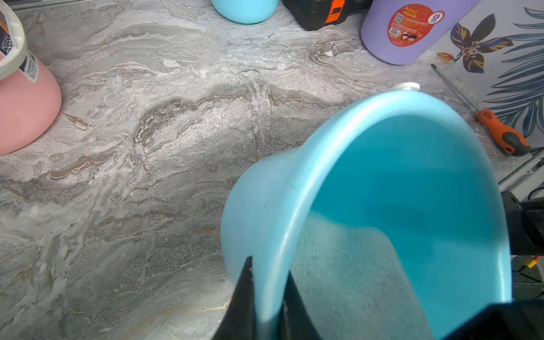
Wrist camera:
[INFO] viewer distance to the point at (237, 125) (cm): 31.0
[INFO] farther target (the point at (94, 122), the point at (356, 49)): point at (356, 49)
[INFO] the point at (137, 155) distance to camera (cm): 28.1
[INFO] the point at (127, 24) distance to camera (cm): 34.2
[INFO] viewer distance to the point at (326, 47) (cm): 39.0
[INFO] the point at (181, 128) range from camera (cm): 29.9
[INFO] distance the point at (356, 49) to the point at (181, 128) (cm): 37.6
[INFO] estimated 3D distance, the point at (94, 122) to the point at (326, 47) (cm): 42.8
